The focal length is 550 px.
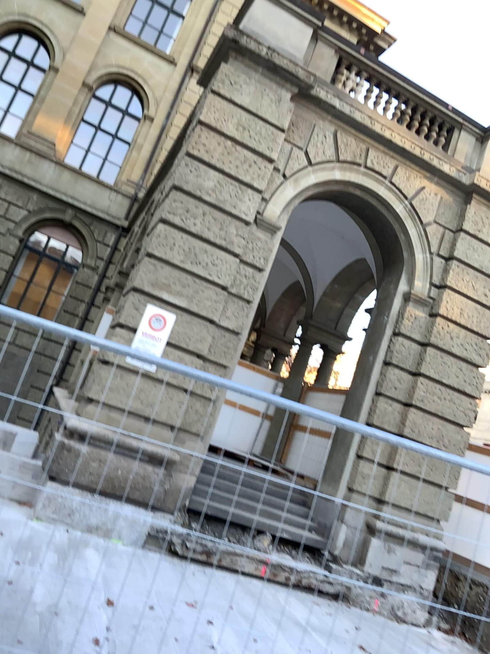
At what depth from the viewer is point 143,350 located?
7.44ft

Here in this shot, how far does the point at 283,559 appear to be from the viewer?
220 cm

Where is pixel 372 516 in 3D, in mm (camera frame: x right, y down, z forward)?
(536, 817, 2279)

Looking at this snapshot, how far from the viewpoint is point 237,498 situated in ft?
7.30

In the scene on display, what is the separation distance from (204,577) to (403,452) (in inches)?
38.4

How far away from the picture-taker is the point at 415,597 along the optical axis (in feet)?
7.39

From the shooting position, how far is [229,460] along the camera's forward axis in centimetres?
226

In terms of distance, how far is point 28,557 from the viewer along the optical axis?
2082 mm

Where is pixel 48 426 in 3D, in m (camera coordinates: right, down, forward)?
(-0.78, 0.42, 2.17)

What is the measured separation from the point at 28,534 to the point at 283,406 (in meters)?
1.10

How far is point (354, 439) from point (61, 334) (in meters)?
1.30

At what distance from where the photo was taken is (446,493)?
2365mm

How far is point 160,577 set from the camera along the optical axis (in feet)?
7.13

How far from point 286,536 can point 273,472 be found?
257 millimetres

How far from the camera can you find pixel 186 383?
2258 mm

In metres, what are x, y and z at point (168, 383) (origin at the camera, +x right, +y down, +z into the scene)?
(-0.31, 0.26, 2.26)
